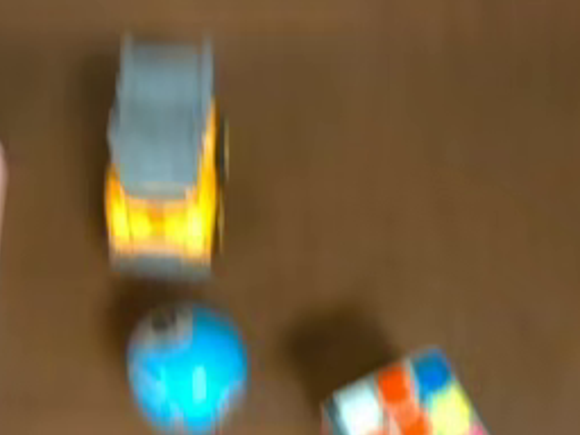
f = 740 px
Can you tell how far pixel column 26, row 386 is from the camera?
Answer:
about 0.383 metres
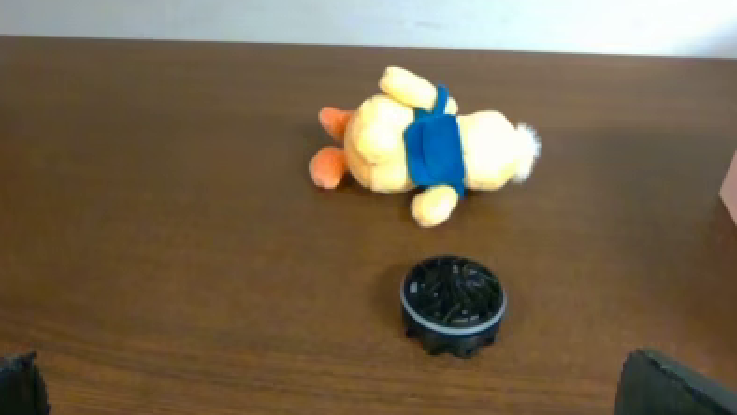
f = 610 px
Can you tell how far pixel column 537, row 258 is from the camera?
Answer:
about 0.361 metres
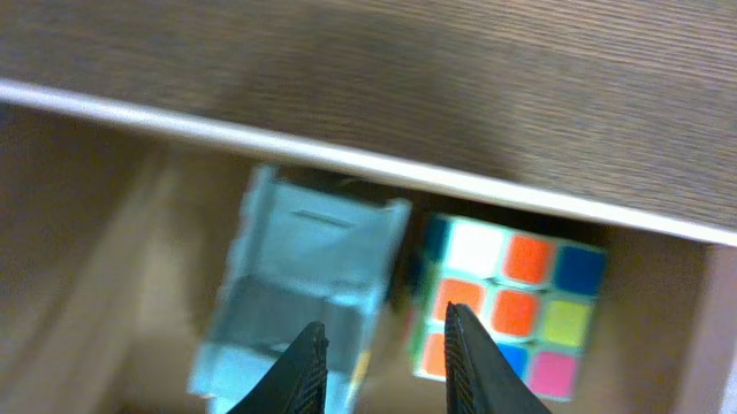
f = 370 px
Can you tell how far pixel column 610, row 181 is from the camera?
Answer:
about 0.187 metres
